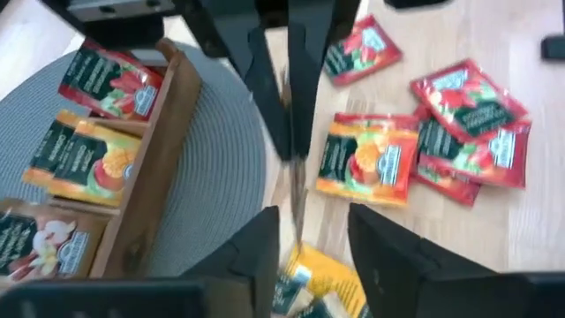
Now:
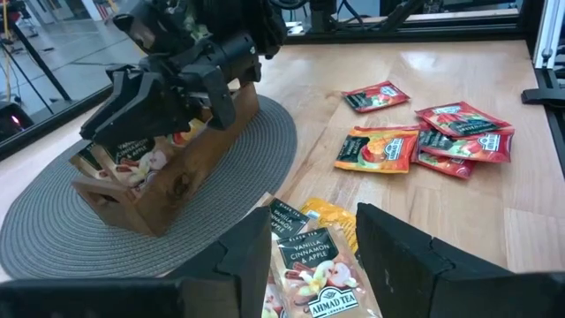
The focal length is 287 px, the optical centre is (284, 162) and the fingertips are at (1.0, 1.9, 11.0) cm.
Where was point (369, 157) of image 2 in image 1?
[359, 176]
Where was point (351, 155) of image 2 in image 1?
[336, 171]
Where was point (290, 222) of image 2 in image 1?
[280, 295]
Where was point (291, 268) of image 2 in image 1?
out of view
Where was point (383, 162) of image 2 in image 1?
[377, 185]
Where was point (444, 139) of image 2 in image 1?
[448, 140]
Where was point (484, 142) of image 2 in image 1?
[496, 150]
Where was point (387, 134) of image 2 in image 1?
[378, 135]
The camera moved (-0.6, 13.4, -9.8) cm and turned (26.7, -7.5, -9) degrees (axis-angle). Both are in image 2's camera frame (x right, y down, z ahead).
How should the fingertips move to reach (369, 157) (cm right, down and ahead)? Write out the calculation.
Same point in image 1: (359, 176)
Lens distortion: small
With the camera's turn undone = (359, 176) rotated by (-26.7, 7.5, 9) degrees = (402, 347)
Disparity in y = 347 − 157 = 190 px
Pixels from centre = 347 − 162 = 185 px
Depth = (focal length × move down − pixels from centre × move ahead) / disparity = (287 × 13.4 − 185 × (-9.8)) / 190 = (3845.8 − (-1813)) / 190 = 5658.8 / 190 = 29.8 cm
Right of the camera = (x − centre x) × depth / focal length = (369 − 284) × 29.8 / 287 = 8.8 cm
Down from the camera = (y − centre y) × depth / focal length = (157 − 162) × 29.8 / 287 = -0.5 cm
From the fingertips = (right, down, depth) − fingertips = (8.8, -0.5, 29.8) − (1.0, 1.9, 11.0) = (7.8, -2.4, 18.8) cm
If I closed now, would that point be between the fingertips? no
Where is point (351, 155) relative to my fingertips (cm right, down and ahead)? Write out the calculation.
Same point in image 1: (336, 171)
Lens distortion: small
With the camera's turn undone = (336, 171) rotated by (-26.7, 7.5, 9) degrees = (373, 334)
Disparity in y = 334 − 155 = 179 px
Pixels from centre = 334 − 162 = 172 px
Depth = (focal length × move down − pixels from centre × move ahead) / disparity = (287 × 13.4 − 172 × (-9.8)) / 179 = (3845.8 − (-1685.6)) / 179 = 5531.4 / 179 = 30.9 cm
Right of the camera = (x − centre x) × depth / focal length = (351 − 284) × 30.9 / 287 = 7.2 cm
Down from the camera = (y − centre y) × depth / focal length = (155 − 162) × 30.9 / 287 = -0.8 cm
From the fingertips = (right, down, depth) − fingertips = (7.2, -0.8, 30.9) − (1.0, 1.9, 11.0) = (6.2, -2.7, 19.9) cm
If I closed now, would that point be between the fingertips? no
